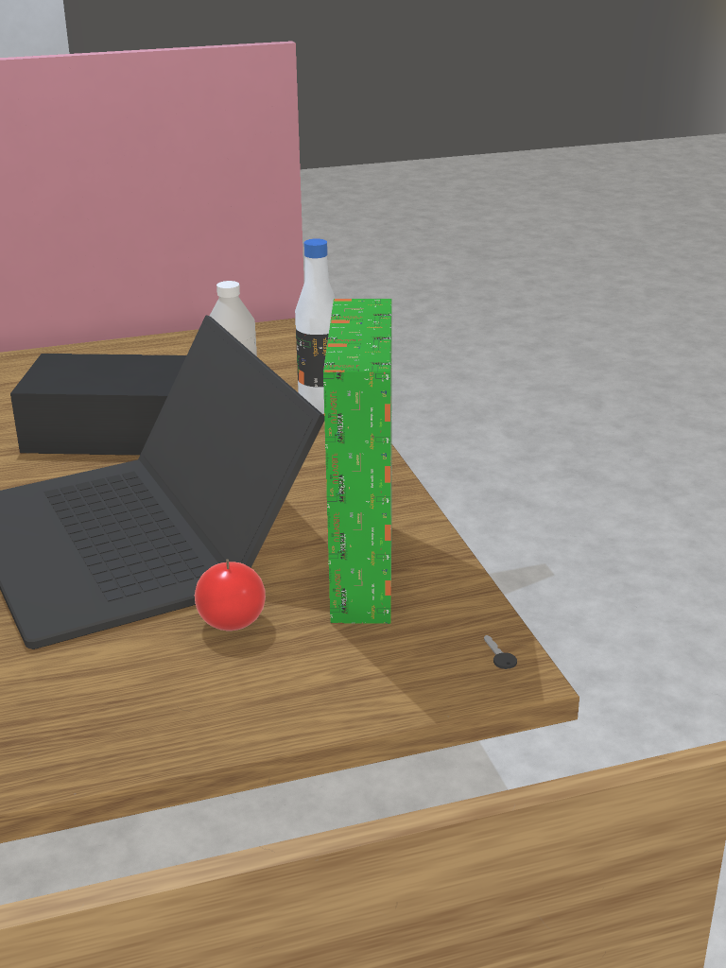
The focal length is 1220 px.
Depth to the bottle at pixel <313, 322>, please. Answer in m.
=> about 1.60 m
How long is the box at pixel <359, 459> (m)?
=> about 0.33 m
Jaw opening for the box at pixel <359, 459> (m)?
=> about 0.06 m
